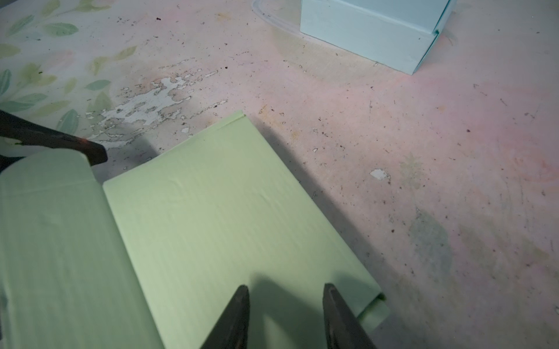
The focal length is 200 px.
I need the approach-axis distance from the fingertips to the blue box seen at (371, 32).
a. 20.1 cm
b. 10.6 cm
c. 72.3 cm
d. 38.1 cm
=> a
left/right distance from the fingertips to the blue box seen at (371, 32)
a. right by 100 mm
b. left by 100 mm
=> a
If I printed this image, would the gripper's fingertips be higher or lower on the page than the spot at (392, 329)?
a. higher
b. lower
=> a
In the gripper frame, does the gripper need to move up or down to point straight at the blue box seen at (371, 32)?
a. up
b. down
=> a
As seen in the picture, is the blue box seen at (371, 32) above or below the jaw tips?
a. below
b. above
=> b
